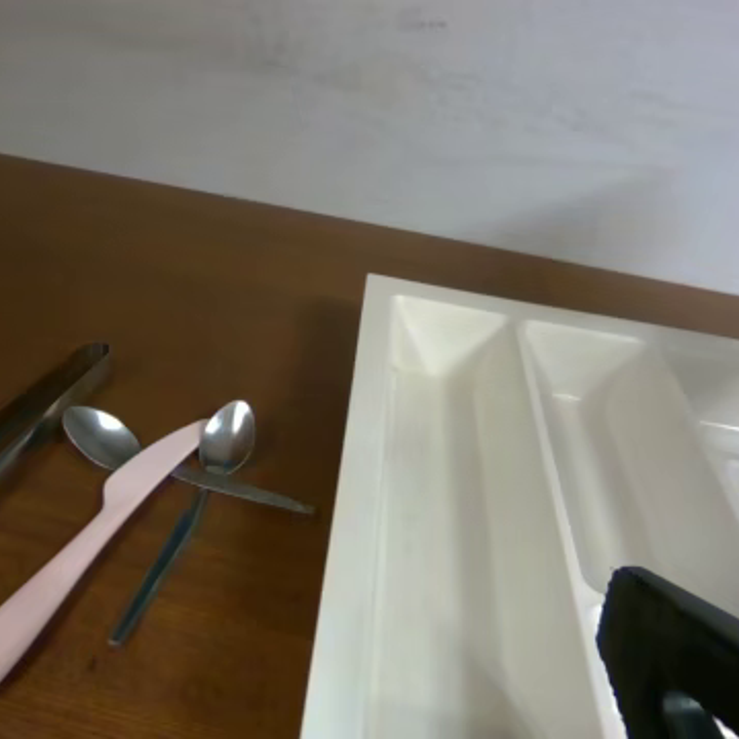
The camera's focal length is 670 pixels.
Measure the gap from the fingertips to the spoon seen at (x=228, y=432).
237 millimetres away.

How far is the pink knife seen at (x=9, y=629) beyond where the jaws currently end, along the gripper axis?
Roughly 111 millimetres.

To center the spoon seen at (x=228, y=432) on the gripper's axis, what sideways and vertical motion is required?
The gripper should go 31 millimetres left and 100 millimetres down.

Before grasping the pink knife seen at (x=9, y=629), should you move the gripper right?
No

